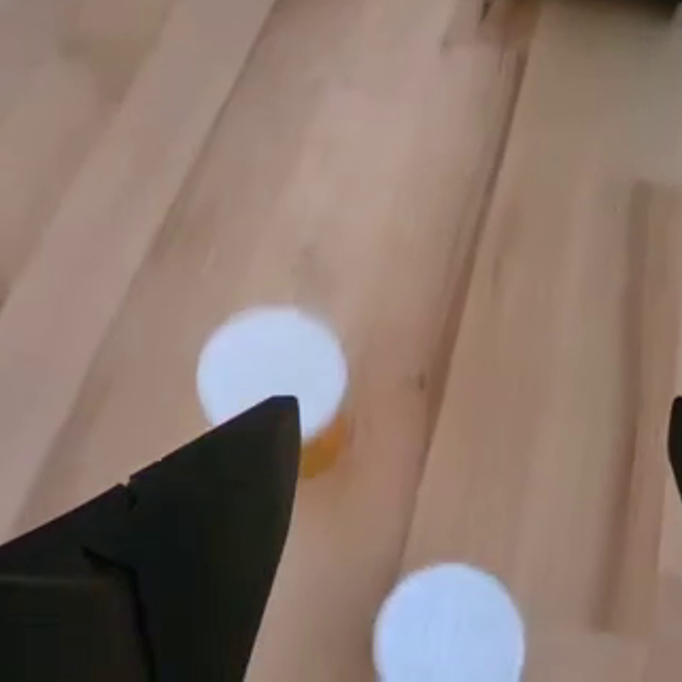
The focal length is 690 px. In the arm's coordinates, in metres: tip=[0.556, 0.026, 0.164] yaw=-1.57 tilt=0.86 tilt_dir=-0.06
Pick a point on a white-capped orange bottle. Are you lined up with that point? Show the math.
White-capped orange bottle: pixel (270, 374)
Going straight down, the gripper lands at: (427, 567)
Gap right in the image: about -0.053 m
Gap up in the image: about 0.045 m
Image right, in the arm's axes = (cos(yaw), sin(yaw)) = (cos(-1.57), sin(-1.57)) = (0.001, -1.000)
Image up, in the arm's axes = (-sin(yaw), cos(yaw)) = (1.000, 0.001)
Move = gap right * image right + gap up * image up = -0.053 * (0.001, -1.000) + 0.045 * (1.000, 0.001) = (0.045, 0.053) m
Goal = tip + move = (0.556, 0.026) + (0.045, 0.053) = (0.601, 0.079) m
Distance to move = sqrt(0.045^2 + 0.053^2) = 0.070 m
Lined up (within 0.02 m)? 0.070 >= 0.02, so no
